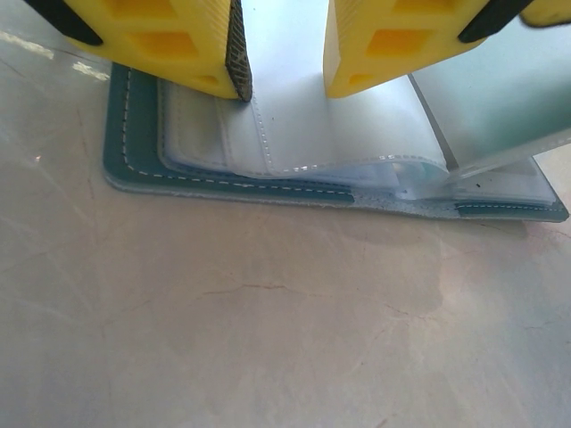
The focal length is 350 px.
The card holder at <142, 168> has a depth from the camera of 2.7 inches.
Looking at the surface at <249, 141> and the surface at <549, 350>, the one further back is the surface at <549, 350>.
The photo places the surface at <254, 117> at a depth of 3.3 inches.
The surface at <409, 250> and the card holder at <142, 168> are 2.8 inches apart.
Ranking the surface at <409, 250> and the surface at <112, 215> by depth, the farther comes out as the surface at <409, 250>.
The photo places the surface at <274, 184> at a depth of 3.2 inches.
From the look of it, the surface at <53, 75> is 2.9 inches from the camera.
